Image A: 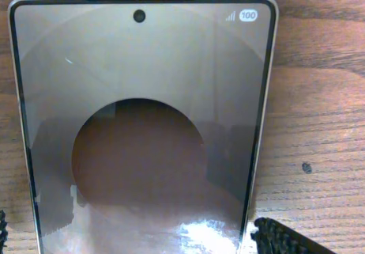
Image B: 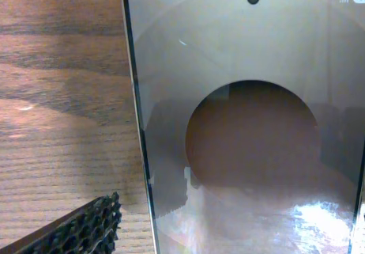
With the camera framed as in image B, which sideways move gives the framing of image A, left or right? Right.
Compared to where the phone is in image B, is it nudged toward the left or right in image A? Left.
